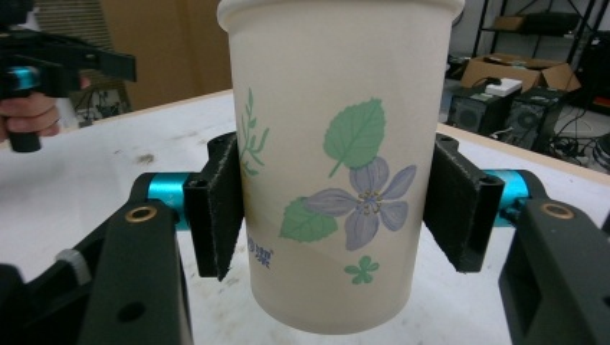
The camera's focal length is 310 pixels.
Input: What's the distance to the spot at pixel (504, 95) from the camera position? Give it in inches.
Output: 57.5 inches.
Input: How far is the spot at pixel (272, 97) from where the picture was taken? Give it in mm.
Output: 76 millimetres.
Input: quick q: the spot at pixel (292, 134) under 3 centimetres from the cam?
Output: No.
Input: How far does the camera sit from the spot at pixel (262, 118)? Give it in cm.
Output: 7.9 centimetres.
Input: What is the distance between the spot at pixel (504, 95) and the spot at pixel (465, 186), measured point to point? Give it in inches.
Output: 66.5 inches.
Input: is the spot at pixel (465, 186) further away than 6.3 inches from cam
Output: No.
